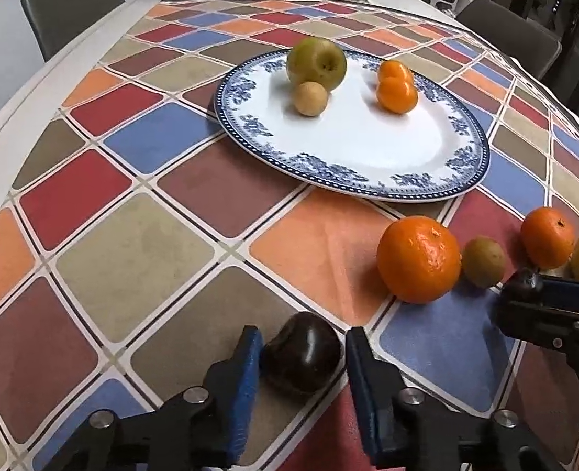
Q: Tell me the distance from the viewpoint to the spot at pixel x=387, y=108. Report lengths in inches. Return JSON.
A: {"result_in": 9.5}
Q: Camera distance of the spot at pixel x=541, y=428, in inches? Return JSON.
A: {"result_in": 4.1}
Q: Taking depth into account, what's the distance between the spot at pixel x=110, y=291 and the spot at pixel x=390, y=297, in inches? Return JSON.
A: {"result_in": 5.3}
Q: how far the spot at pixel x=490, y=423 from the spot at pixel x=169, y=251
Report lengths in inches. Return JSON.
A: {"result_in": 5.9}
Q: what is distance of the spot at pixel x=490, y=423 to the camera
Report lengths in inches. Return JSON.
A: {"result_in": 2.4}
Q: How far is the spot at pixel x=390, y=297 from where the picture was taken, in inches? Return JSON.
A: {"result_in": 5.8}
